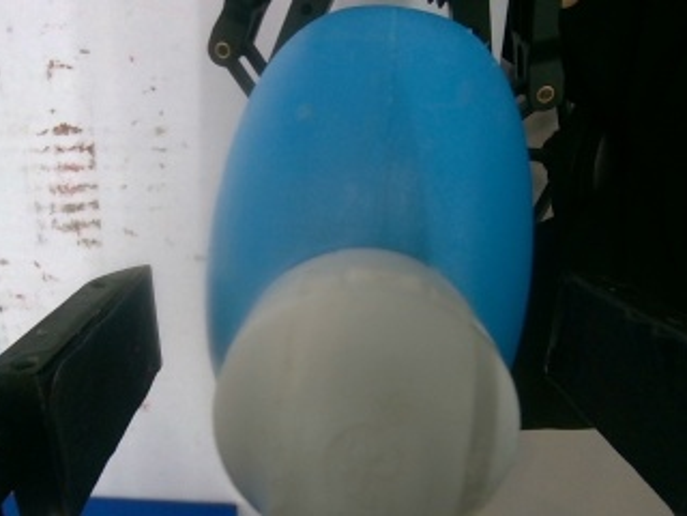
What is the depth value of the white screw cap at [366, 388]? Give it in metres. 0.075m
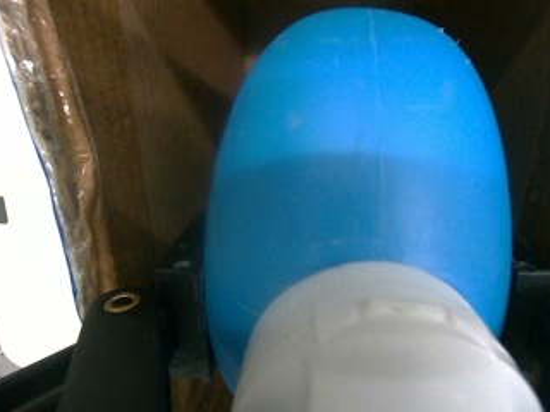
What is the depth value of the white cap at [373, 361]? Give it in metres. 0.047m
